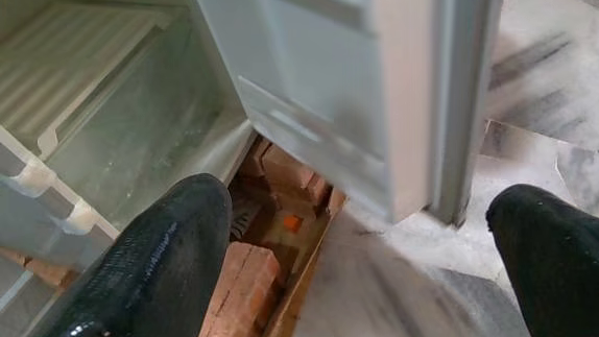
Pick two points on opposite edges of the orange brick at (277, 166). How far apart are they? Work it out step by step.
Physical size ≈ 11.0 cm
Edge pixels: (262, 157), (305, 185)
Size in pixels = √((305 - 262)² + (185 - 157)²) = 51 px
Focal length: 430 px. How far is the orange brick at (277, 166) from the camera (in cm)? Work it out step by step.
Depth = focal length × physical size / size in pixels = 430 × 11.0 / 51 = 92.7 cm
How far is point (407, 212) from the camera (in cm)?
59.2
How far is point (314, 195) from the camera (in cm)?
92.5
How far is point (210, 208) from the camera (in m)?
0.09
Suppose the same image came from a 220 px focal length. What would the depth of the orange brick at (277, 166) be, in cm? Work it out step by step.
Depth = focal length × physical size / size in pixels = 220 × 11.0 / 51 = 47.5 cm
